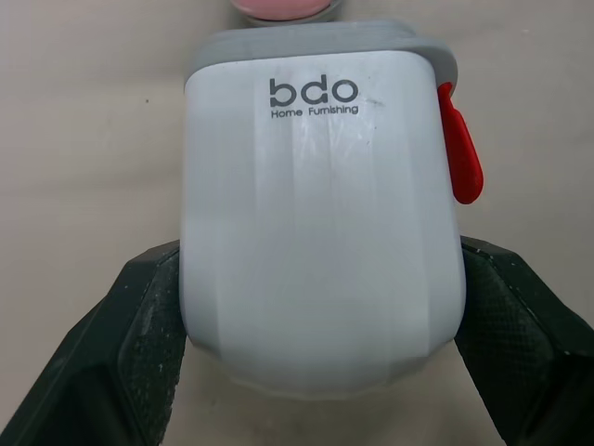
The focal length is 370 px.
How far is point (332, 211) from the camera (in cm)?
7.3
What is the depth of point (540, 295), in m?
0.06
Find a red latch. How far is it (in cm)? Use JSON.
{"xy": [465, 167], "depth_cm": 8.8}
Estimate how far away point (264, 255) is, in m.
0.07
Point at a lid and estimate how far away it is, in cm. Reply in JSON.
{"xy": [314, 39], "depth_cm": 8.4}
